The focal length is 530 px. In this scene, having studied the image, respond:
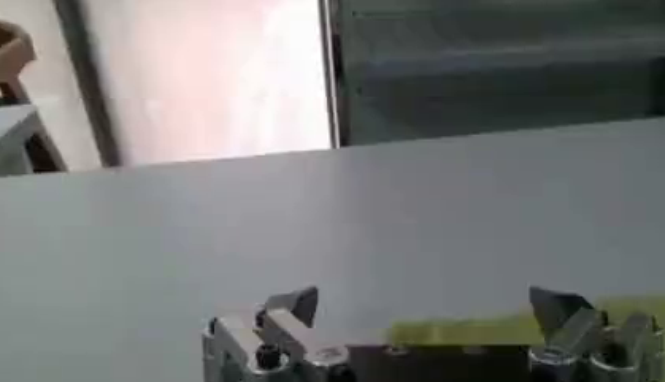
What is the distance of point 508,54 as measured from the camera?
0.959 metres

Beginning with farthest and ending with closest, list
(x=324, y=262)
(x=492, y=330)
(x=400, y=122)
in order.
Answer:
(x=400, y=122) → (x=324, y=262) → (x=492, y=330)

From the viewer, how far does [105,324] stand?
0.968 feet

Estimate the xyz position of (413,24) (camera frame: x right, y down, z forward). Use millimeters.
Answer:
(186, -381, 1172)

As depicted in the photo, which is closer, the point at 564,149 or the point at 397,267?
the point at 397,267

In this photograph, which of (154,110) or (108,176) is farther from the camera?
(154,110)

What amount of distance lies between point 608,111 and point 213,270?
1.390m

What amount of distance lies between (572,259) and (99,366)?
0.854 feet

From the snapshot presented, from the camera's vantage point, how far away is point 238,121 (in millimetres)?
1634

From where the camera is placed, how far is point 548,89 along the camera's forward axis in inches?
53.30

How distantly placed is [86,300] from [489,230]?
9.61 inches

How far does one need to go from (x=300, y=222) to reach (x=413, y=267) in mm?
93

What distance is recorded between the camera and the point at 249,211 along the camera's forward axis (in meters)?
0.388

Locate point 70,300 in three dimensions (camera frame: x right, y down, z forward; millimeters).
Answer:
(-146, 61, 316)

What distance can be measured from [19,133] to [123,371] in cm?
43.4

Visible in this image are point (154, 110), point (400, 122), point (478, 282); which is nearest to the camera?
point (478, 282)

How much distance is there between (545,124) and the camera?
4.597 ft

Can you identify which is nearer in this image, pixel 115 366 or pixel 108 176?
pixel 115 366

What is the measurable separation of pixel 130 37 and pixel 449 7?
89.6 centimetres

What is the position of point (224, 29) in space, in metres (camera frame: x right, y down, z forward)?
(-0.301, -0.459, 1.507)

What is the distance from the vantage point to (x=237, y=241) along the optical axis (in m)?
0.354

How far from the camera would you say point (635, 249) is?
0.995ft

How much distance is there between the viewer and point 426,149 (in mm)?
453
